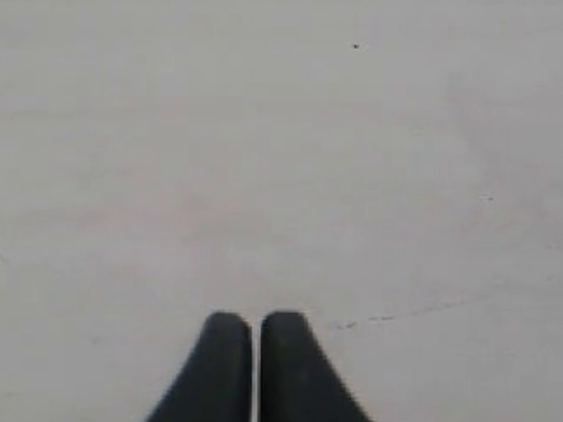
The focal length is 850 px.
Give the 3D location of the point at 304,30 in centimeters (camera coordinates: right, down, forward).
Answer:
(1.5, -11.3, 53.0)

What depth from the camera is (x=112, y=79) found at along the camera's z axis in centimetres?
48.4

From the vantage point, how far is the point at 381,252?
38.0 centimetres

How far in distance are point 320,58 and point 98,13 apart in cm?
15.1

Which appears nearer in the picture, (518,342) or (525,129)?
(518,342)

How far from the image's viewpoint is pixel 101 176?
0.417 m

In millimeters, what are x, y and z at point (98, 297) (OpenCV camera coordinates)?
(-76, 36, 357)

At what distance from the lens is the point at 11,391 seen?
32.2cm

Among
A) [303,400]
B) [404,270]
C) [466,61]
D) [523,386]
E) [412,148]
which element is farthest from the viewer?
[466,61]

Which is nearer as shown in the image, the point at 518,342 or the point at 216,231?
the point at 518,342

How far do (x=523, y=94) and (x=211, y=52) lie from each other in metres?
0.183

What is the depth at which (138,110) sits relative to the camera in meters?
0.461

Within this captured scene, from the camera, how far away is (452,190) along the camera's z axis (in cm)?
41.4

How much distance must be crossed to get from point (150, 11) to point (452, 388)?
12.95 inches

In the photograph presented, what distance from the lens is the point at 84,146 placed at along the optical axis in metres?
0.435

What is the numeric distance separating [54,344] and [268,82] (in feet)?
0.684

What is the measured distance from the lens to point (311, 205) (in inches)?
15.88

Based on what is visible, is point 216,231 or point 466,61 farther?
point 466,61

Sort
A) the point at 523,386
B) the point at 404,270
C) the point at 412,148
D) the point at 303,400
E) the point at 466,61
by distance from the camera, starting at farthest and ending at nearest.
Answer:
the point at 466,61, the point at 412,148, the point at 404,270, the point at 523,386, the point at 303,400

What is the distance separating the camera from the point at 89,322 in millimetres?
347

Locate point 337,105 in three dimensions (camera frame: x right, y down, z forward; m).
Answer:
(0.031, -0.058, 0.469)

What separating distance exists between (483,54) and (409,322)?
8.84 inches

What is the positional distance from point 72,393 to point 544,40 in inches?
14.13
